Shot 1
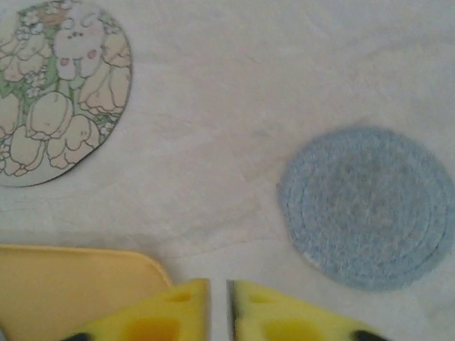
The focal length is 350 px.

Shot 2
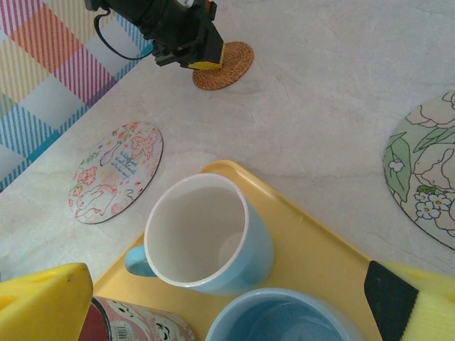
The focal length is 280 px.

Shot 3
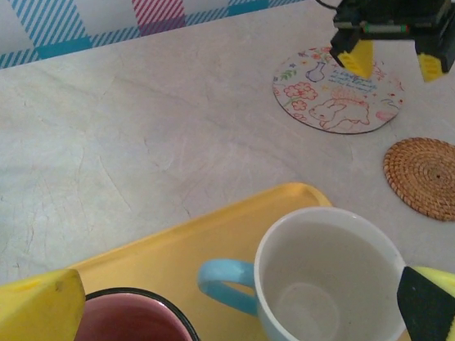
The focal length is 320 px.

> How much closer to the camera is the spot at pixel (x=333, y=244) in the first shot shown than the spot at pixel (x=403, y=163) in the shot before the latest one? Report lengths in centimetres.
3.7 centimetres
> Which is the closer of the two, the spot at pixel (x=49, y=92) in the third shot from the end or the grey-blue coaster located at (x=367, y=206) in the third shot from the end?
The grey-blue coaster located at (x=367, y=206) in the third shot from the end
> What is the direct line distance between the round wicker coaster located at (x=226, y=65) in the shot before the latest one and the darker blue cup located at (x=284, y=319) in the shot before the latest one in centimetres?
36.6 centimetres
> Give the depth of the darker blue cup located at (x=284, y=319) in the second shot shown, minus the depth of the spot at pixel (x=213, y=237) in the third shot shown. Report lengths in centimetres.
-7.0 centimetres
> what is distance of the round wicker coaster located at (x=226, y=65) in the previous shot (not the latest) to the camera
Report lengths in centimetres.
44.5 centimetres
